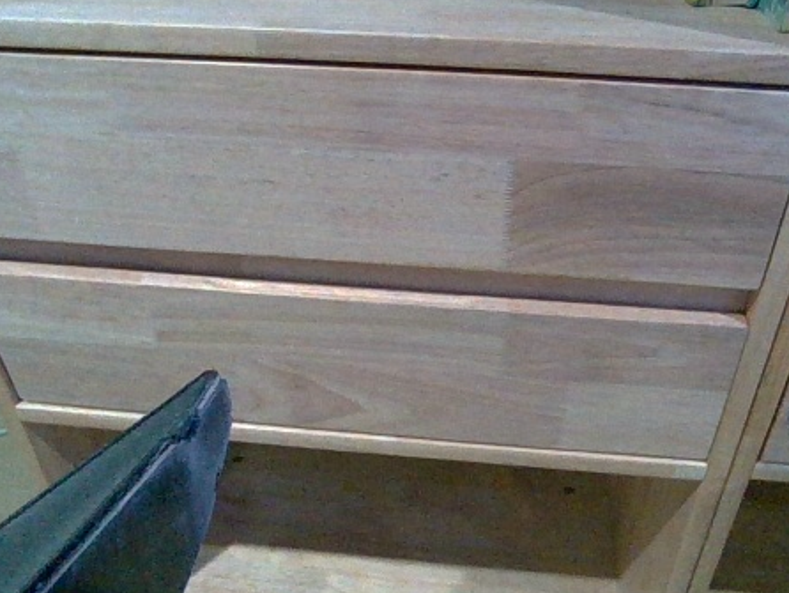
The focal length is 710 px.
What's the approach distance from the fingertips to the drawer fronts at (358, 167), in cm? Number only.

32.2

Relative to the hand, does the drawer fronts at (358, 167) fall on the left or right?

left

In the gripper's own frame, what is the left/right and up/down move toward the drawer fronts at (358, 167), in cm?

6.1 left and 9.9 down

